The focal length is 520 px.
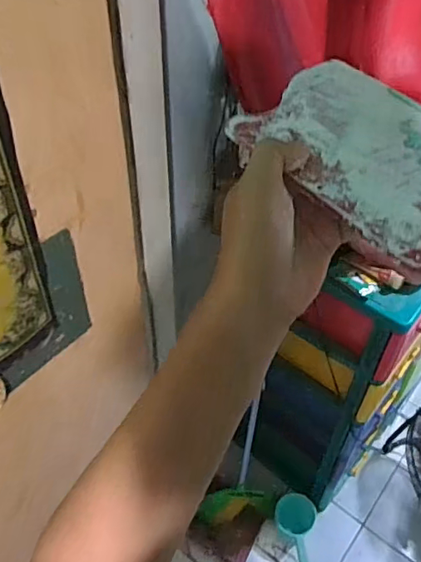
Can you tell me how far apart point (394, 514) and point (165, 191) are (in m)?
1.748

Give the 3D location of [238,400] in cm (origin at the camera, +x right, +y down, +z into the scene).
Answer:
(1.9, 7.9, 34.1)

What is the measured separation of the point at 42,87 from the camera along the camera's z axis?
0.560 meters

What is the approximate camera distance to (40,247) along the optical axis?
0.666 meters

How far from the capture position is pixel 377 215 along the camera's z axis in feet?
1.026

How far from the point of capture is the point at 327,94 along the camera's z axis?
0.395m

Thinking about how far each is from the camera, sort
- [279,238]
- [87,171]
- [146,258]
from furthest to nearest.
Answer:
[146,258] > [87,171] > [279,238]

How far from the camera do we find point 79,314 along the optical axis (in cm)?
79.7

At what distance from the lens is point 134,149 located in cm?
78.2

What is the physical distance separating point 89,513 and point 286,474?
172.6cm

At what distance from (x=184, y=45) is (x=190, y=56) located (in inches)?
0.98

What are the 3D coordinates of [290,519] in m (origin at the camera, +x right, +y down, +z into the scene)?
(0.304, 0.889, 1.926)

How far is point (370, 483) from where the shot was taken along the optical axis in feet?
6.744

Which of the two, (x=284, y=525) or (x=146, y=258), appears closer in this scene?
(x=146, y=258)

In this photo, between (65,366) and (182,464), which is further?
(65,366)

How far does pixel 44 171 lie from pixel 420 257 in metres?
0.462

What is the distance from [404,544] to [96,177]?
6.373 feet

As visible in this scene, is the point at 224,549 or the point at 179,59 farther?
the point at 224,549

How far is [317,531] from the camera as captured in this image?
6.404ft

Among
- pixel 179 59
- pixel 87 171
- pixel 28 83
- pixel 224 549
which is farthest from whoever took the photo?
pixel 224 549

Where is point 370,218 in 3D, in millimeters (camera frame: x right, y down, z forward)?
(100, -39, 312)

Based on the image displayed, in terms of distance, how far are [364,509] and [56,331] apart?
1.698 meters

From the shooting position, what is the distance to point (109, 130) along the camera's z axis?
2.171 feet
